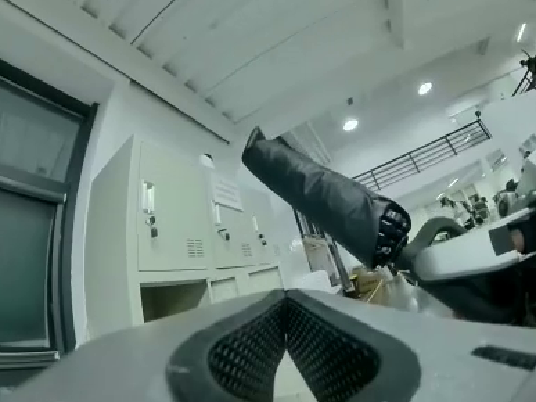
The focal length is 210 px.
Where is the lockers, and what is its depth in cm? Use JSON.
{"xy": [175, 239], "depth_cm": 60.4}
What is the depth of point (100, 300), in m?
0.474
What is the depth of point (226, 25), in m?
1.239
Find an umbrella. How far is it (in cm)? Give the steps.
Pixel: (320, 194)
Opposite edges: (310, 222), (337, 173)
Apparent span = √((337 - 310)² + (222 - 173)²) = 56 px
Actual span ≈ 5.5 cm
Depth = focal length · actual span / apparent span = 210 · 5.5 / 56 = 20.6 cm
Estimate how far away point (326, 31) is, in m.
1.435
